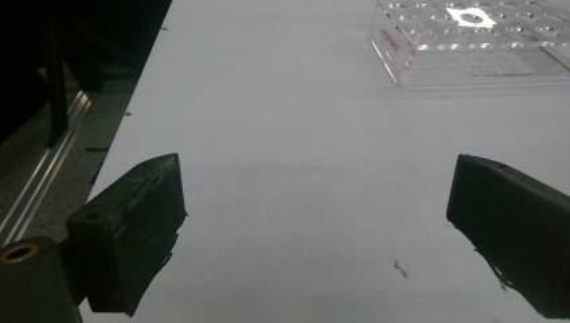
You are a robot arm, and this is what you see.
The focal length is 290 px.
What's the camera depth reading for point (164, 272)?
12.8 centimeters
Please estimate how far point (164, 272) lies from point (449, 109).
20.7 centimeters
which of point (209, 111) and point (379, 199) does the camera see from farther away
point (209, 111)
Length of the straight line joining point (209, 111) and point (391, 143)?
12.2 centimeters
Is point (127, 59) farther from the camera than point (487, 50), or is it the other way around?
point (127, 59)
